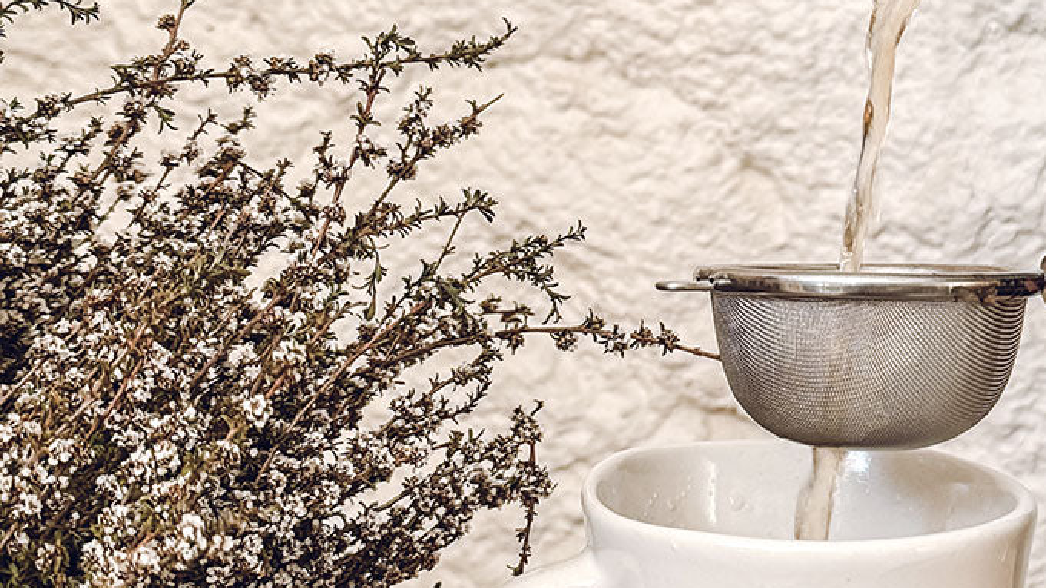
The depth of the mug rim seen at (x=808, y=544) is 17.2 inches.
The distance between the camera and the strainer metal rim seen at (x=867, y=283) comes out to 18.5 inches.
Of point (x=708, y=6) and point (x=934, y=558), the lower depth value goes to point (x=934, y=558).
Point (x=56, y=69) is at a depth of 23.5 inches.
From where the picture was taken, point (x=120, y=261) is about 19.6 inches away.
Between the strainer metal rim seen at (x=867, y=283) and point (x=708, y=6), the distance is 5.7 inches.
